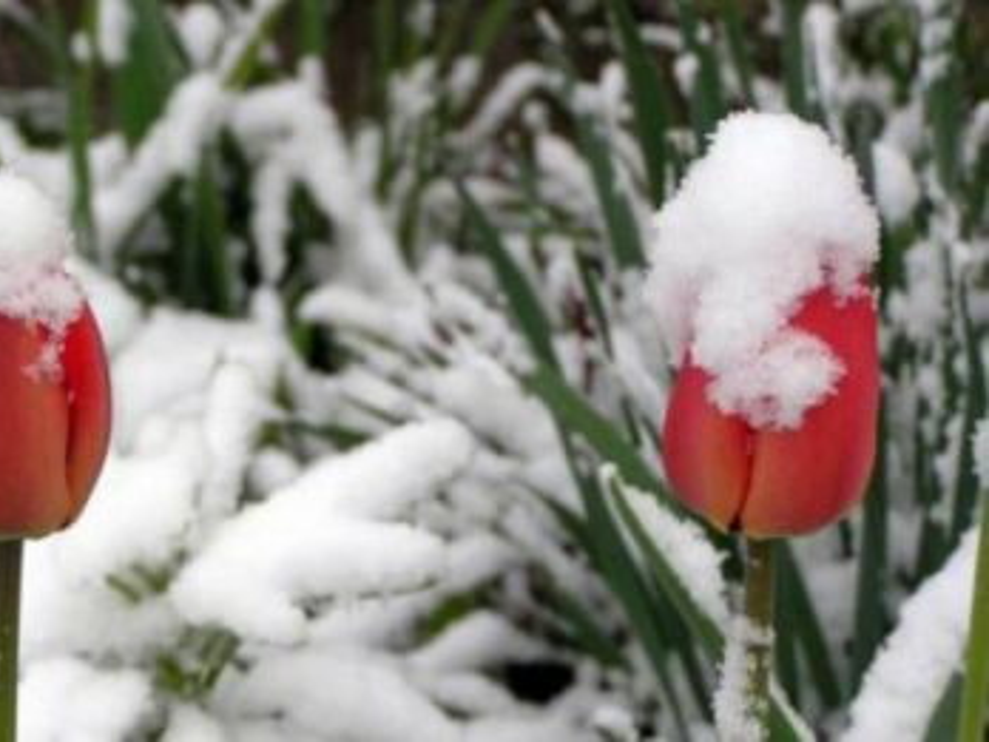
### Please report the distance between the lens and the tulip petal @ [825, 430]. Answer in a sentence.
The camera is separated from the tulip petal @ [825, 430] by 584mm.

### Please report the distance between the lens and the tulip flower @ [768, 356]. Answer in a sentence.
The camera is separated from the tulip flower @ [768, 356] by 573mm.

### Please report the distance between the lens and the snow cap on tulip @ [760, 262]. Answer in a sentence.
The camera is separated from the snow cap on tulip @ [760, 262] by 573mm.

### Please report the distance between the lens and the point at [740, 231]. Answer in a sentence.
The camera is separated from the point at [740, 231] by 576mm.

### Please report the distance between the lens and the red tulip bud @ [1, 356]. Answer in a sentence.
The camera is separated from the red tulip bud @ [1, 356] by 591mm.

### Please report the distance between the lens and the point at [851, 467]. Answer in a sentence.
The camera is separated from the point at [851, 467] by 591mm.

